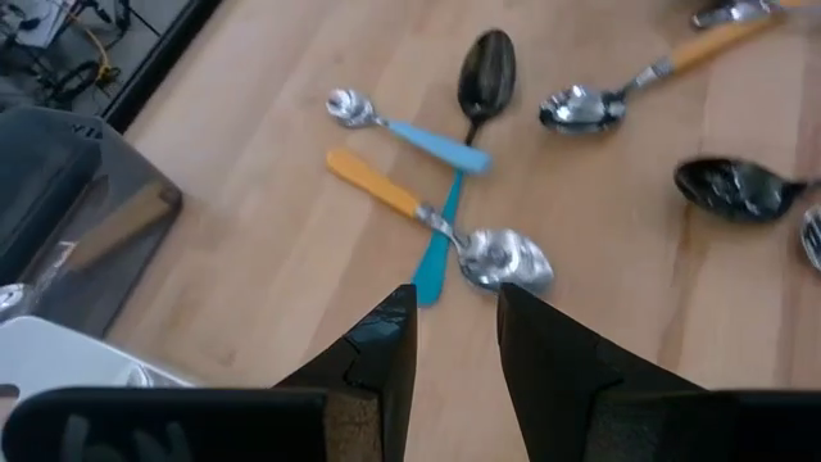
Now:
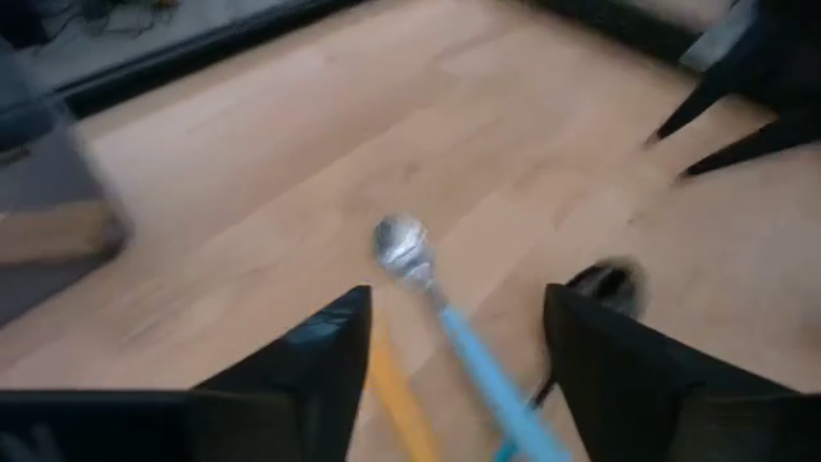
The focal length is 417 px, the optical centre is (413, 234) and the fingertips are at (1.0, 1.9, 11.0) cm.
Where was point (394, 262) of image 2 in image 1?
[346, 115]
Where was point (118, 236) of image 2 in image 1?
[176, 196]
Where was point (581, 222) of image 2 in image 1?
[470, 27]
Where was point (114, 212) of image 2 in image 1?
[166, 178]
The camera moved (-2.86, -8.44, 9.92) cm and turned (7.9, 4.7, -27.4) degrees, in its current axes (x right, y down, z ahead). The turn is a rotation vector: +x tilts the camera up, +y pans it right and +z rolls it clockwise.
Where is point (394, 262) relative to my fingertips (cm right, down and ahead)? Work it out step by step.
Match in image 1: (346, 115)
Lens distortion: small
Without the rotation = (346, 115) rotated by (-7.9, -4.7, 27.4) degrees = (363, 147)
Disparity in y = 147 - 262 = -115 px
Pixels from centre = 147 - 234 = -87 px
Depth = (focal length · move down - pixels from centre · move ahead) / disparity = (417 · (-8.44) - (-87) · 9.92) / (-115) = (-3519.48 - (-863.04)) / (-115) = -2656.44 / (-115) = 23.1 cm
Right of the camera = (x - centre x) · depth / focal length = (394 - 413) · 23.1 / 417 = -1.1 cm
Down from the camera = (y - centre y) · depth / focal length = (262 - 234) · 23.1 / 417 = 1.6 cm
From the fingertips = (right, down, depth) - fingertips = (-1.1, 1.6, 23.1) - (1.0, 1.9, 11.0) = (-2.1, -0.3, 12.1) cm
Is that point where the fingertips would close? no
